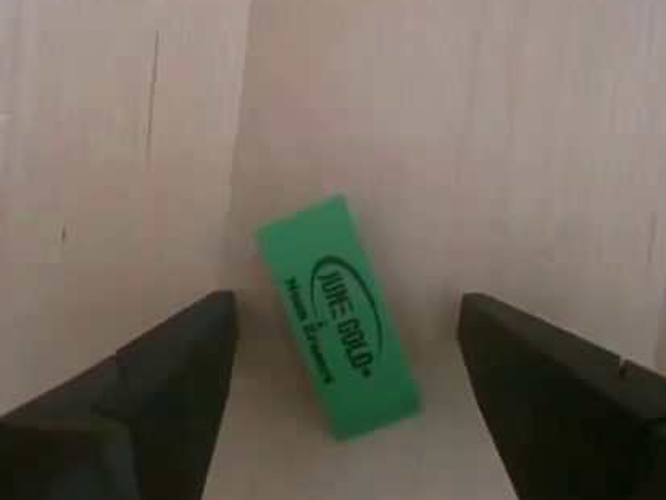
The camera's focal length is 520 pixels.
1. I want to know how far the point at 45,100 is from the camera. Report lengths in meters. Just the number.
0.088
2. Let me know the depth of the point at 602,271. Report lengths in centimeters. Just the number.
9.4
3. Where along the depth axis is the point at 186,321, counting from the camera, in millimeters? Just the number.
87
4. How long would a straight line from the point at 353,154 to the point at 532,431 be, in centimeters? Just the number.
5.1
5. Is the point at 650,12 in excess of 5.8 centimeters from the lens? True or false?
True.
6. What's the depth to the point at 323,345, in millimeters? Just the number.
88
